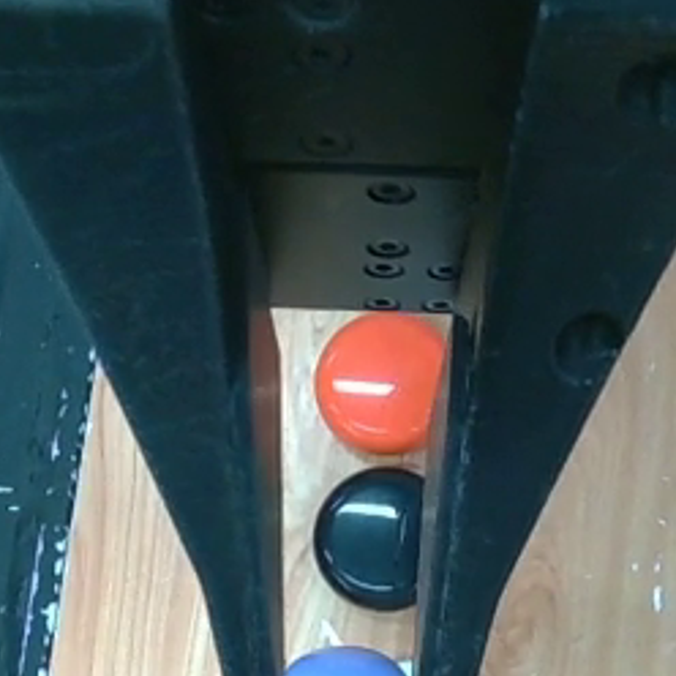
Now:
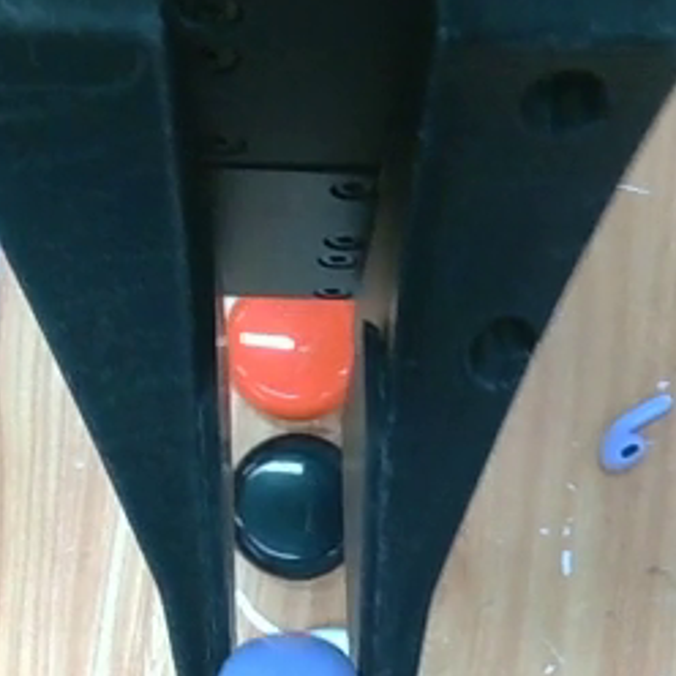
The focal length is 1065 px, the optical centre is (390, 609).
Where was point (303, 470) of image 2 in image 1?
[392, 502]
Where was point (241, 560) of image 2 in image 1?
[325, 587]
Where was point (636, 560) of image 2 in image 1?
out of view
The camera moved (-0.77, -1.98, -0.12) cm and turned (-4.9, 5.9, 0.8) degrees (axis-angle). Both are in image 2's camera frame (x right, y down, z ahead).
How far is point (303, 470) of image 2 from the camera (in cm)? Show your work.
In image 1: (392, 502)
Lens distortion: small
With the camera's turn undone = (392, 502) rotated by (4.9, -5.9, -0.8) degrees = (279, 409)
Disparity in y = 409 - 470 = -61 px
Pixels from centre = 409 - 609 = -200 px
Depth = (focal length * move down - pixels from centre * move ahead) / disparity = (1065 * (-1.98) - (-200) * (-0.12)) / (-61) = (-2108.7 - 24) / (-61) = -2132.7 / (-61) = 35.0 cm
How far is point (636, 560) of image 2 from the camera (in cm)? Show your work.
In image 1: out of view, so can't triangulate
Depth by eye ≈ 37.3 cm
